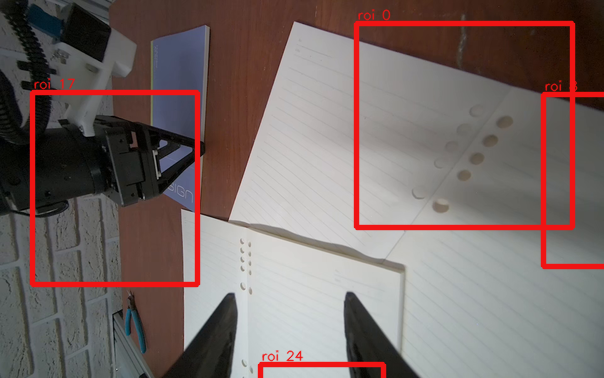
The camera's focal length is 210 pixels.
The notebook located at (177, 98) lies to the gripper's left.
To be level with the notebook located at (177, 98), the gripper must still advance 0.246 metres.
